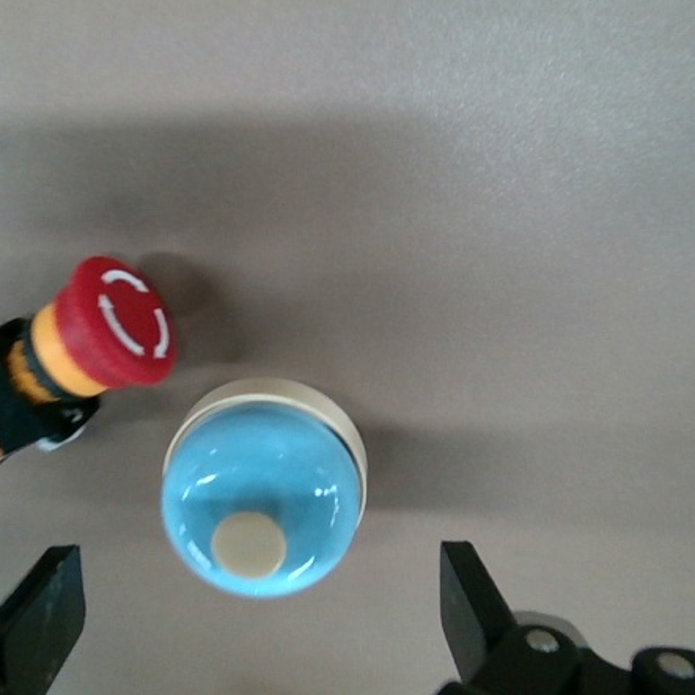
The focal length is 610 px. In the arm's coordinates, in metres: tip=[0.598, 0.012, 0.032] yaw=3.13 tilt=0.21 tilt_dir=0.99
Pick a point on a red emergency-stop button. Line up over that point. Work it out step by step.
Red emergency-stop button: at (30, 368)
Where the gripper would land: (260, 554)
Error right in the picture ≈ -0.064 m
Error up in the picture ≈ 0.048 m
Picture right, in the arm's axes = (cos(yaw), sin(yaw)) = (cos(3.13), sin(3.13)) = (-1.000, 0.012)
Picture up, in the arm's axes = (-sin(yaw), cos(yaw)) = (-0.012, -1.000)
Move = error right * picture right + error up * picture up = -0.064 * (-1.000, 0.012) + 0.048 * (-0.012, -1.000) = (0.063, -0.049) m
New position = tip + move = (0.598, 0.012) + (0.063, -0.049) = (0.661, -0.037) m
Length of the move = sqrt(0.063^2 + (-0.049)^2) = 0.080 m
Lined up before moving (within 0.02 m)? 0.080 >= 0.02, so no
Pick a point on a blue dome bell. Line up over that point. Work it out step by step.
Blue dome bell: at (263, 486)
Where the gripper would land: (260, 554)
Error right in the picture ≈ 0.001 m
Error up in the picture ≈ 0.020 m
Picture right, in the arm's axes = (cos(yaw), sin(yaw)) = (cos(3.13), sin(3.13)) = (-1.000, 0.012)
Picture up, in the arm's axes = (-sin(yaw), cos(yaw)) = (-0.012, -1.000)
Move = error right * picture right + error up * picture up = 0.001 * (-1.000, 0.012) + 0.020 * (-0.012, -1.000) = (-0.001, -0.020) m
New position = tip + move = (0.598, 0.012) + (-0.001, -0.020) = (0.597, -0.008) m
Length of the move = sqrt((-0.001)^2 + (-0.020)^2) = 0.02002 m
Lined up before moving (within 0.02 m)? 0.02002 >= 0.02, so no
